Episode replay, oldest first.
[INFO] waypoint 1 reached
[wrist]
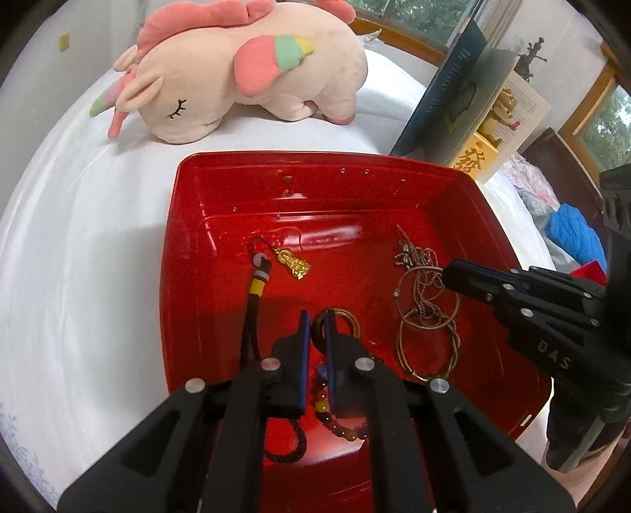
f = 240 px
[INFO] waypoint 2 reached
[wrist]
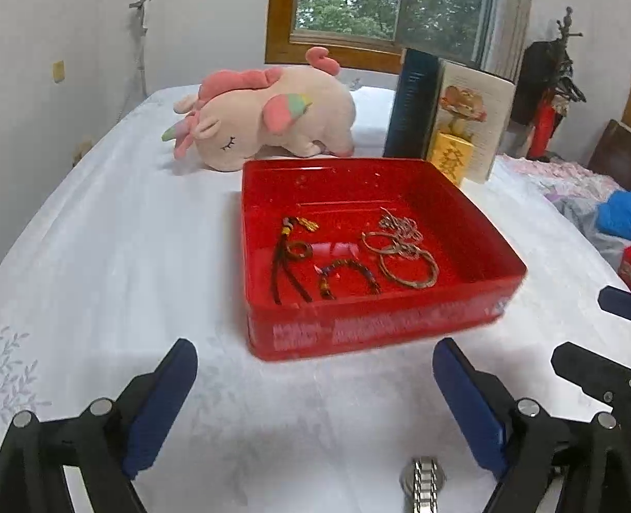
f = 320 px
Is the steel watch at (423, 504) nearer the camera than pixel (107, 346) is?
yes
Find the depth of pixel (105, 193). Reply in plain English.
That's 419 mm.
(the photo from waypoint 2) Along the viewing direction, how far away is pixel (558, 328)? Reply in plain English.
Looks like 277 mm.
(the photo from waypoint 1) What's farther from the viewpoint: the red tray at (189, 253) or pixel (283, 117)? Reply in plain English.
Pixel (283, 117) is further.
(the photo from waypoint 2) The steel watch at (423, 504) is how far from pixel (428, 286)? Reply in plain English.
Close to 215 mm.
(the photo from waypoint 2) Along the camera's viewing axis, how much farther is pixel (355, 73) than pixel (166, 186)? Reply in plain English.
Depth difference is 1297 mm.
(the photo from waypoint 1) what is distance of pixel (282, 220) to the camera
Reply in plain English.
Pixel (282, 220) sits about 197 mm away.
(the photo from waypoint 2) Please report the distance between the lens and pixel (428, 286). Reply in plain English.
The camera is 316 mm from pixel (428, 286).
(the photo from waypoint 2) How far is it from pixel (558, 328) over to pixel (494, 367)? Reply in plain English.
121 mm
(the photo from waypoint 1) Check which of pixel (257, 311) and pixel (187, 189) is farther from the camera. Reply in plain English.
pixel (257, 311)
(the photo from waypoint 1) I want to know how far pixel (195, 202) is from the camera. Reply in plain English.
Depth: 150 mm.
